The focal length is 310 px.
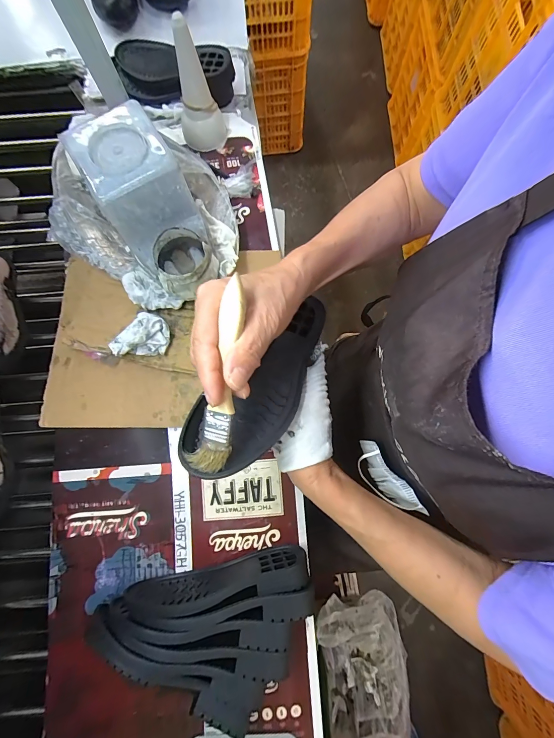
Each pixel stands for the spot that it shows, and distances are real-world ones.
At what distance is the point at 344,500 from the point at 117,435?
311mm

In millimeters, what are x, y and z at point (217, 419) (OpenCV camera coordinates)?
(-43, 36, 222)

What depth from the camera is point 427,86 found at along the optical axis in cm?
108.5

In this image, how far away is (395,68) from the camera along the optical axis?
53.39 inches

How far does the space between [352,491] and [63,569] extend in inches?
15.30

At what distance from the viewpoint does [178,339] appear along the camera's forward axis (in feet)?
1.376

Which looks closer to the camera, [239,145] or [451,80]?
[239,145]

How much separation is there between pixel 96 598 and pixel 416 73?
1777 mm

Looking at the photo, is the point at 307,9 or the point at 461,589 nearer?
the point at 461,589

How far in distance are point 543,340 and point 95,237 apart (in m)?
0.528

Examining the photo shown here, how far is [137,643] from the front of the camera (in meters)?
0.311

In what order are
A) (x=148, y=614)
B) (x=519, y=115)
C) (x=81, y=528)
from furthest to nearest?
(x=81, y=528)
(x=148, y=614)
(x=519, y=115)

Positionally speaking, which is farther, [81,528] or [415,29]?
[415,29]

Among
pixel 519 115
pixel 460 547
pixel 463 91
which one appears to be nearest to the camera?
pixel 519 115

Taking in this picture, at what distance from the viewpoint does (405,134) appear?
1269 mm

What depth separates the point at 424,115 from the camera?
1095mm

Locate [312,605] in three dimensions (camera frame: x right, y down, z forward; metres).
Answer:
(0.039, 0.259, 0.334)

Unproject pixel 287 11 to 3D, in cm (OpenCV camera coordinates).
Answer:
(3.1, -105.9, 90.6)

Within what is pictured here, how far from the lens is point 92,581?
1.279 ft

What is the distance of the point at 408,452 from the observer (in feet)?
0.756

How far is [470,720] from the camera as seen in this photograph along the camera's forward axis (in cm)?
123.0

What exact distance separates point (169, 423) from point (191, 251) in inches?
9.07

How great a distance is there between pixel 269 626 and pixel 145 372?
33.2cm
